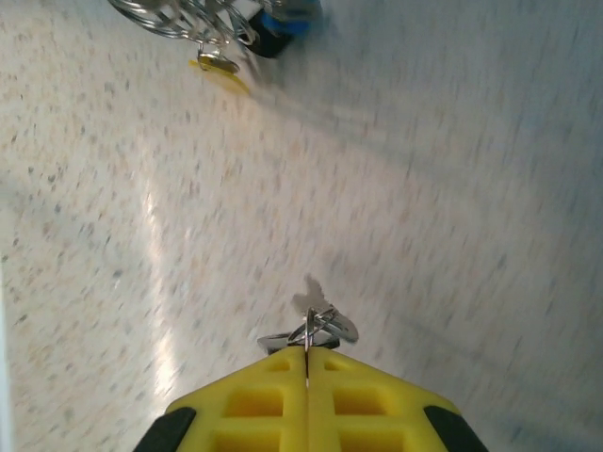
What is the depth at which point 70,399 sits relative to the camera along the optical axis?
0.600ft

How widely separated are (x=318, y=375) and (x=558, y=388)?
0.160 meters

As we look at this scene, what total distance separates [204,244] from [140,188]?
4.5cm

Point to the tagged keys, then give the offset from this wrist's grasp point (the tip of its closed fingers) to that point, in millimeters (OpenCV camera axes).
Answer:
(247, 38), offset (-30, -132, 94)

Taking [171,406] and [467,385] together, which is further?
[467,385]

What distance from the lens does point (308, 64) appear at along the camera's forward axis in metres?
0.192

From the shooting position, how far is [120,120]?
194 mm

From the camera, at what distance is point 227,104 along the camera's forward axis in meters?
0.193

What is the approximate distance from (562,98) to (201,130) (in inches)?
7.30

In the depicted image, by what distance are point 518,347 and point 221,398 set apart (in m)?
0.163

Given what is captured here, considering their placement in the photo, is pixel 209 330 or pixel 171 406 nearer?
pixel 171 406

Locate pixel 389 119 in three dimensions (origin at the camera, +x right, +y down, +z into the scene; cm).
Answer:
(4.4, -5.7, 18.8)

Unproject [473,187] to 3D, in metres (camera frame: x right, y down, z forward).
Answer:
(0.085, -0.021, 0.183)

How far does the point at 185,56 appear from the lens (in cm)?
19.6

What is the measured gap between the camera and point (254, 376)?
75 mm

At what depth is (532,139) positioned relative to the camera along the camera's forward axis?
0.184 meters

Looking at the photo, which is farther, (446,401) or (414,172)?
(414,172)

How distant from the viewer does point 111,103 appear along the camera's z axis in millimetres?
195
